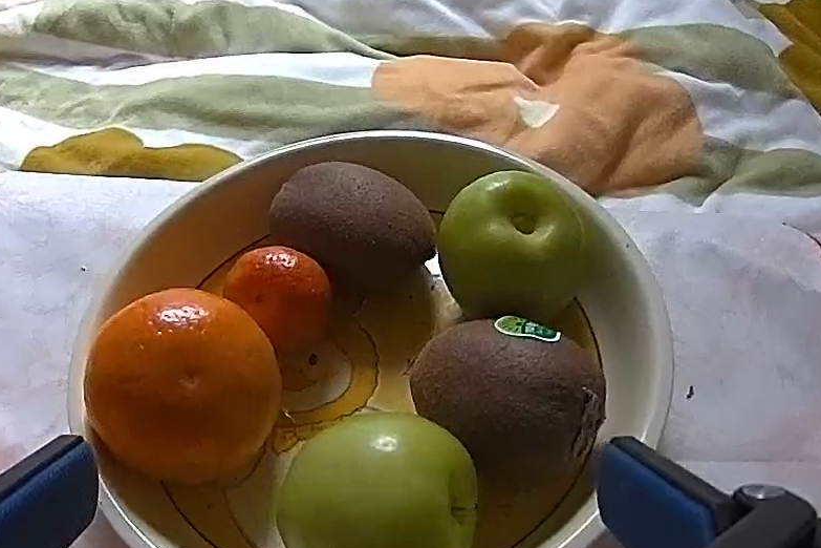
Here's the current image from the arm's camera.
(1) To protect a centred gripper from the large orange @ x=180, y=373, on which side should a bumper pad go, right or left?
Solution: left
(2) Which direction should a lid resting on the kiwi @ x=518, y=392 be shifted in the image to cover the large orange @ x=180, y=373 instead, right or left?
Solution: left
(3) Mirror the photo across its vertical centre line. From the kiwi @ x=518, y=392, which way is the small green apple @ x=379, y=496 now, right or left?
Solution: right
